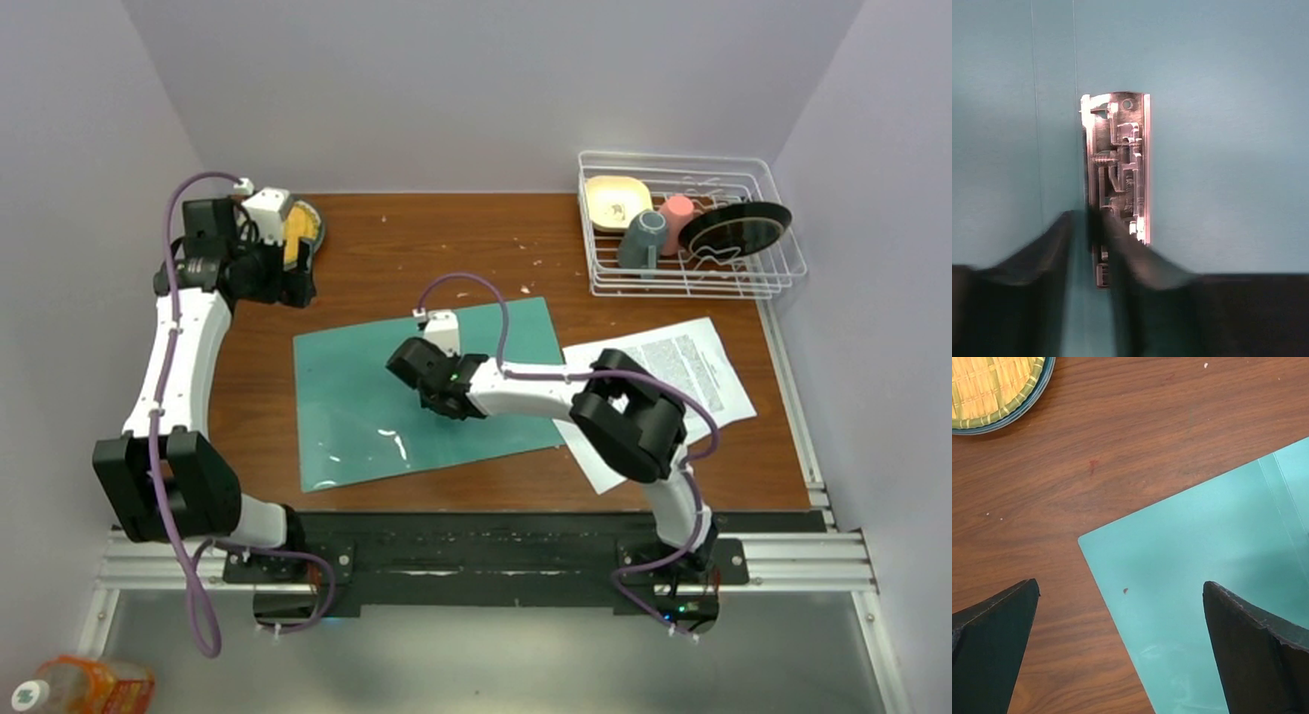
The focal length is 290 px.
(1) From the wrist camera view, how far is the metal clip at <1125, 160> from the fingertips? Give it in m. Just the number.
Solution: 0.035
